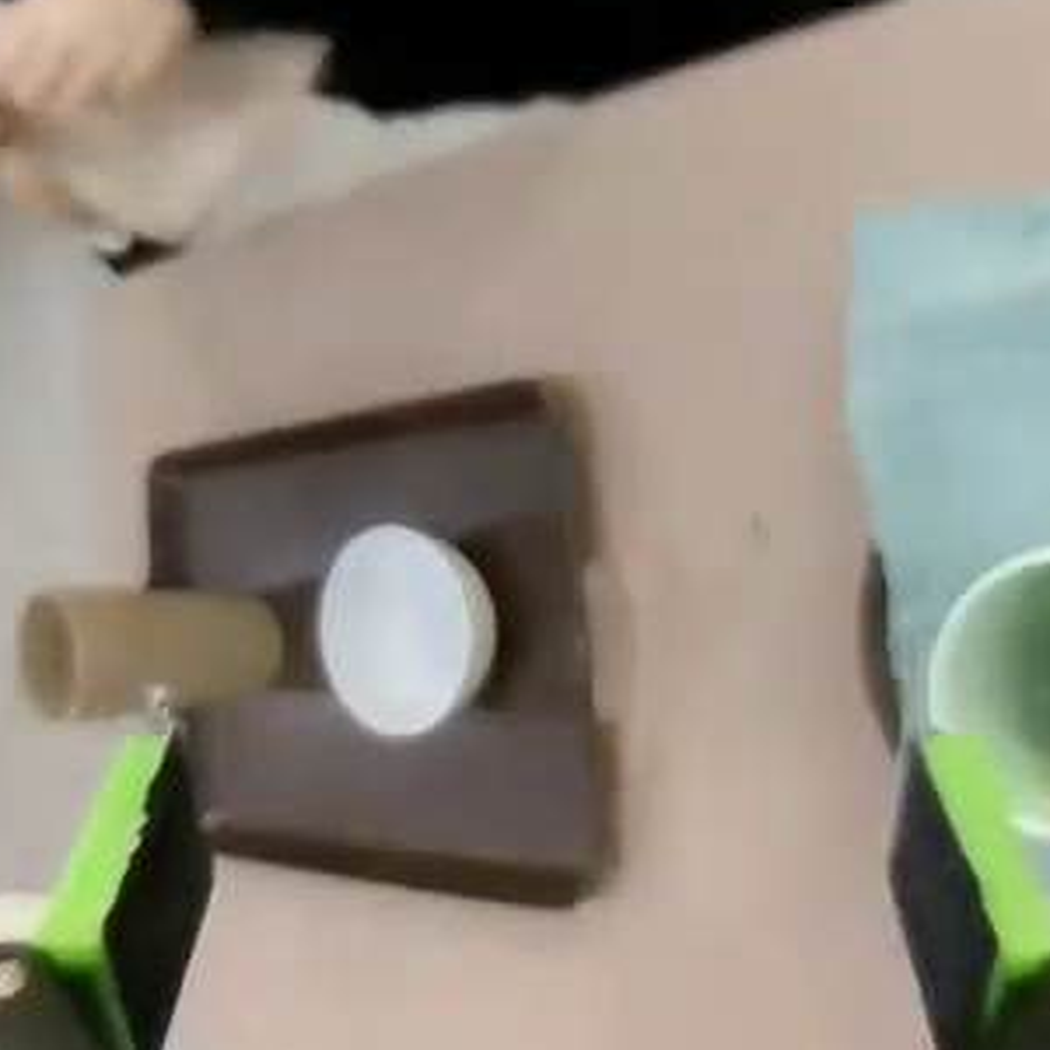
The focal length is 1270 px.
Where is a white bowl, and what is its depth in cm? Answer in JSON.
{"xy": [404, 617], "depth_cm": 72.2}
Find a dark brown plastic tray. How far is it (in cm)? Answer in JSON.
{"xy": [491, 810], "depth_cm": 71.3}
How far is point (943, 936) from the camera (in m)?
0.117
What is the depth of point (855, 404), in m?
0.548
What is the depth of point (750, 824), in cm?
60.8
